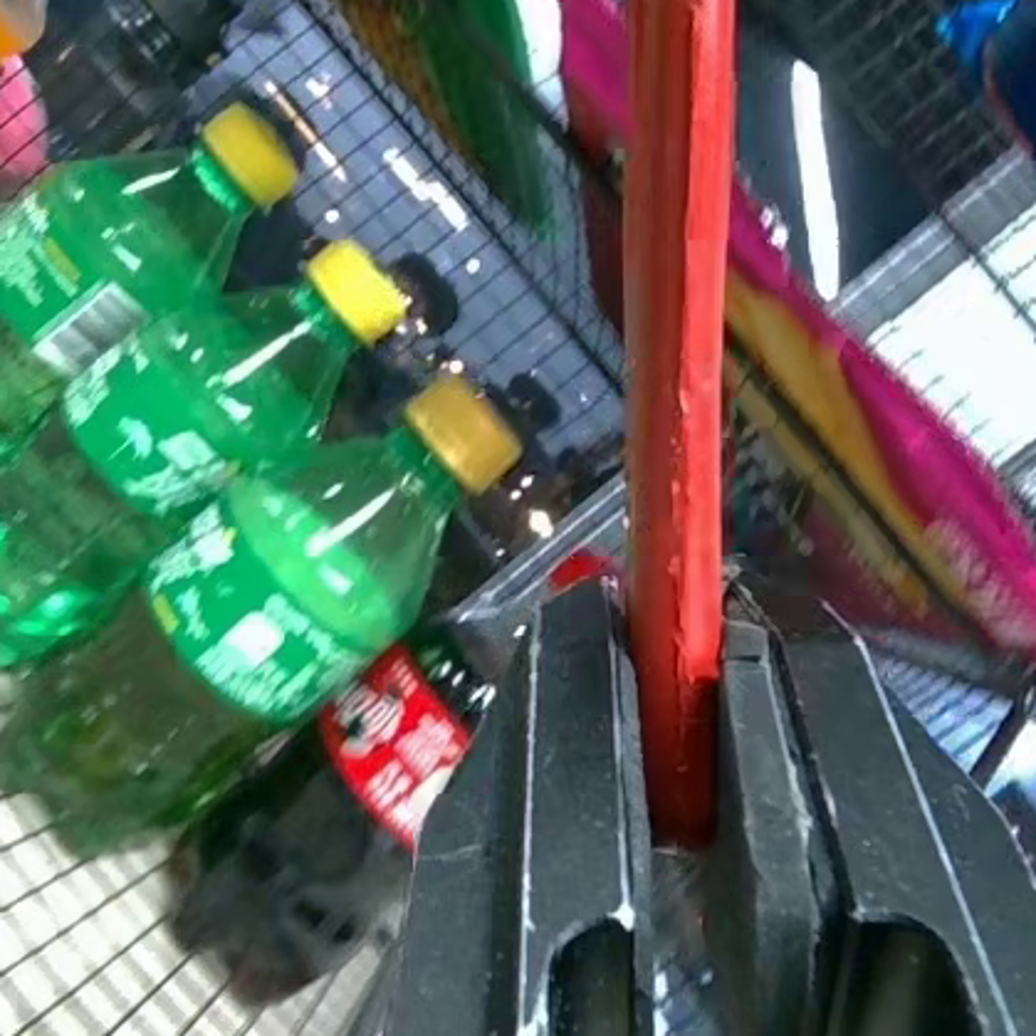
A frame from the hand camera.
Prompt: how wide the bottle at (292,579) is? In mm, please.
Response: about 56 mm

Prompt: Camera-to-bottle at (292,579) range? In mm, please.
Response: about 237 mm

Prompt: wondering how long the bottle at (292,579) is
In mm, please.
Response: about 152 mm

